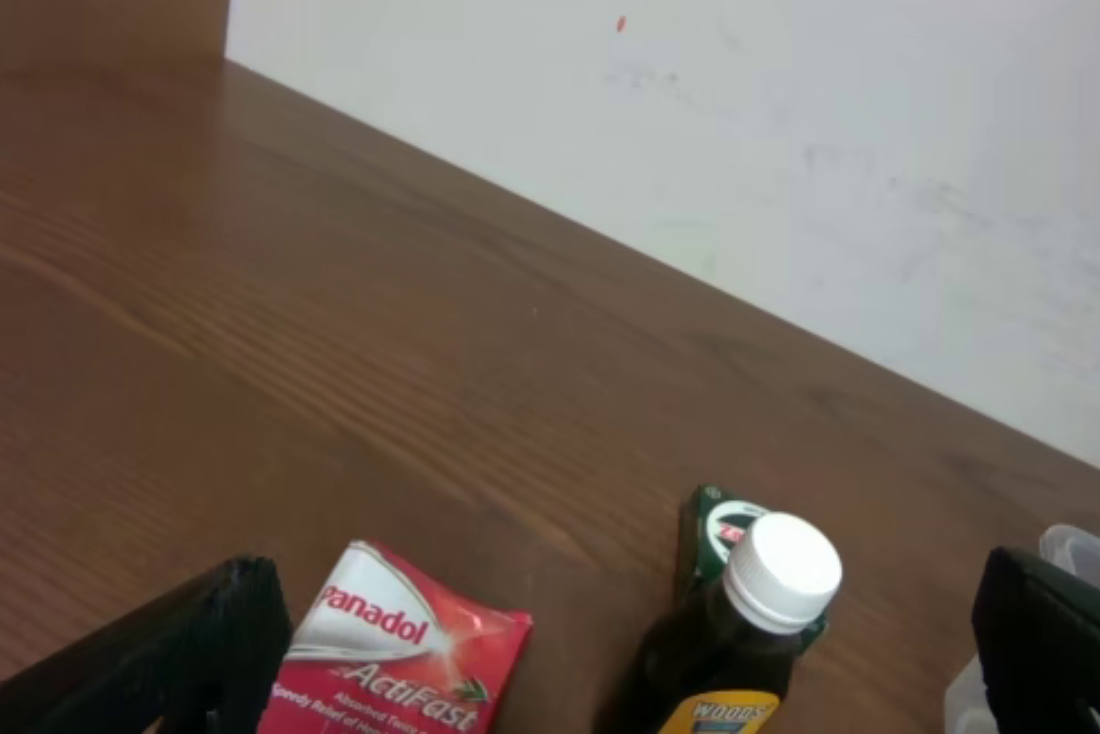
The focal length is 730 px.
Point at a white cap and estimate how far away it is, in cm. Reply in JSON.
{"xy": [784, 569], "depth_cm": 20.4}
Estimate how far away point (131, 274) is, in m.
0.381
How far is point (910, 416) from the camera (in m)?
0.555
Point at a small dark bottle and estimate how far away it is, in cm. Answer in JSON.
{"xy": [710, 670], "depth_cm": 21.6}
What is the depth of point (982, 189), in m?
0.532
